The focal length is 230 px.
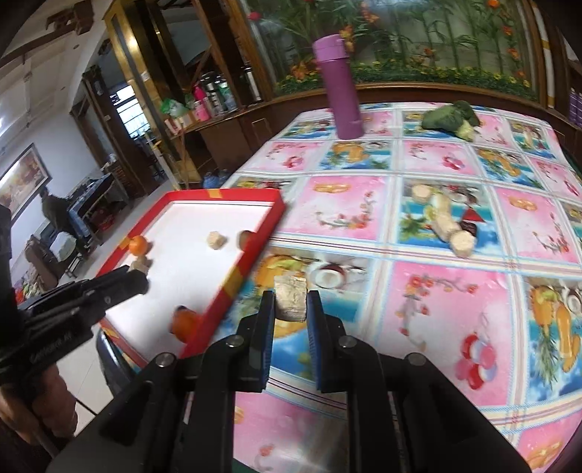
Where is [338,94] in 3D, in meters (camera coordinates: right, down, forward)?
(0.093, -0.280, 0.381)

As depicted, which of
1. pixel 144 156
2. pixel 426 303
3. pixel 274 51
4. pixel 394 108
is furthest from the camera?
pixel 144 156

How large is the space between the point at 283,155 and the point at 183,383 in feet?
1.49

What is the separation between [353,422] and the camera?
4.4 cm

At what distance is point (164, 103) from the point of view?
58.10 inches

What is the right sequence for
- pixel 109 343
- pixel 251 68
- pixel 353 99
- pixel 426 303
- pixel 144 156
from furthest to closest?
pixel 144 156, pixel 251 68, pixel 353 99, pixel 109 343, pixel 426 303

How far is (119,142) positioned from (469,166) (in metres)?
4.00

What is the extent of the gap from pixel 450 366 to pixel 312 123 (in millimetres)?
607

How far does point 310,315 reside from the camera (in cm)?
10.2

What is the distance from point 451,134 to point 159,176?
13.686ft

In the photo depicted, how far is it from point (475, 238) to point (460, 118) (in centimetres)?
31.9

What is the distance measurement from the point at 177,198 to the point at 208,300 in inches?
10.45

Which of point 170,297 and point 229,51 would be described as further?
point 229,51

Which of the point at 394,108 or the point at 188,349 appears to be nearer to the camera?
the point at 188,349

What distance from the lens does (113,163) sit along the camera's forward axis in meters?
2.93

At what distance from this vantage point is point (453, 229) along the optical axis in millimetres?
182

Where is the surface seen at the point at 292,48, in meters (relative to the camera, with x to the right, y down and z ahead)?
(0.012, -1.182, 1.071)

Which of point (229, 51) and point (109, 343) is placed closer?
point (109, 343)

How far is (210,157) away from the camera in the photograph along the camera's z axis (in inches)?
83.94

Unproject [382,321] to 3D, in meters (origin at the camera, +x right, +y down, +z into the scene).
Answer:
(0.074, 0.069, 0.166)

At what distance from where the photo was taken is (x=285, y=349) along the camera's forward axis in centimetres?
17.3

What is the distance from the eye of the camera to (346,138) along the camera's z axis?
444mm

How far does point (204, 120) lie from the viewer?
5.250 ft
